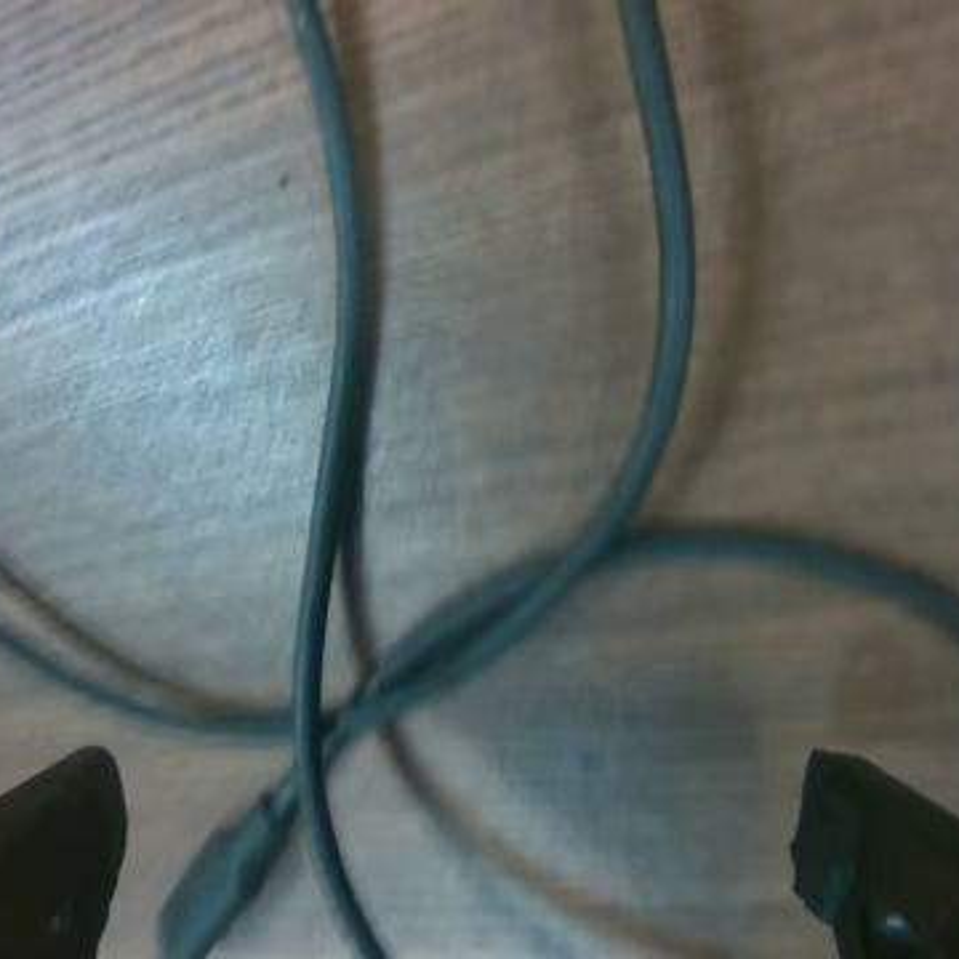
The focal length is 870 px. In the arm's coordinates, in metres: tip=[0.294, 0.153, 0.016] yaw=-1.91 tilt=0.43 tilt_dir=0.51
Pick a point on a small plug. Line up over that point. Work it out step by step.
Small plug: at (219, 888)
Where the gripper would land: (537, 698)
Error right in the picture ≈ -0.055 m
Error up in the picture ≈ -0.042 m
Picture right, in the arm's axes = (cos(yaw), sin(yaw)) = (cos(-1.91), sin(-1.91)) = (-0.333, -0.943)
Picture up, in the arm's axes = (-sin(yaw), cos(yaw)) = (0.943, -0.333)
Move = error right × picture right + error up × picture up = -0.055 × (-0.333, -0.943) + (-0.042) × (0.943, -0.333) = (-0.021, 0.066) m
New position = tip + move = (0.294, 0.153) + (-0.021, 0.066) = (0.273, 0.219) m
Distance to move = √((-0.021)² + 0.066²) = 0.069 m
Lined up to begin with (within 0.02 m)? 0.069 ≥ 0.02, so no
